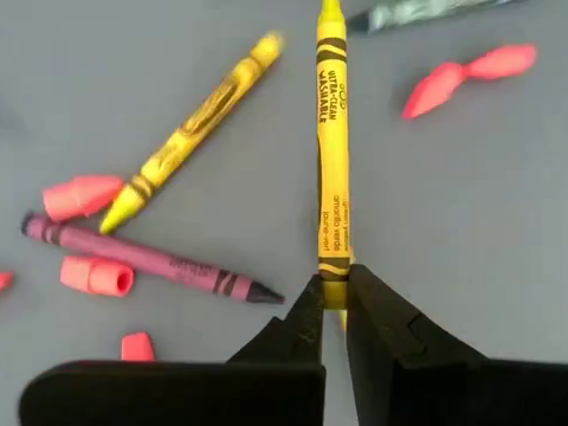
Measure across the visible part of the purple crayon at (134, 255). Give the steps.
Physical size ≈ 9.3 cm
Opposite edges: (22, 222), (284, 301)
Size in pixels = sqrt((284 - 22)^2 + (301 - 222)^2) = 274 px
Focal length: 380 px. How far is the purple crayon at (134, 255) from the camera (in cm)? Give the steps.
Depth = focal length * physical size / size in pixels = 380 * 9.3 / 274 = 12.9 cm
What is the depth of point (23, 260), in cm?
13.2
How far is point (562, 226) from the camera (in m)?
0.153
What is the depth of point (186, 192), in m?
0.140
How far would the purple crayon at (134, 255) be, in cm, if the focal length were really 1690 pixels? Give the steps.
Depth = focal length * physical size / size in pixels = 1690 * 9.3 / 274 = 57.4 cm
